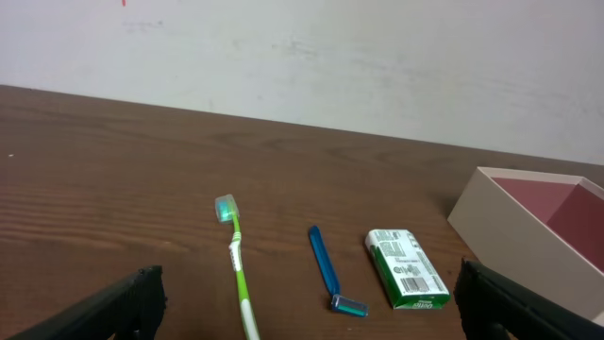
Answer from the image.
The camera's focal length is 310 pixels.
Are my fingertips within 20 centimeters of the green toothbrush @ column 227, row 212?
no

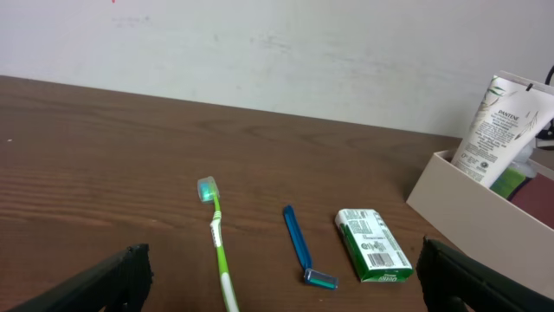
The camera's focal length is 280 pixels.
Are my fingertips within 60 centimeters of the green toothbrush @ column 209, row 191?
yes

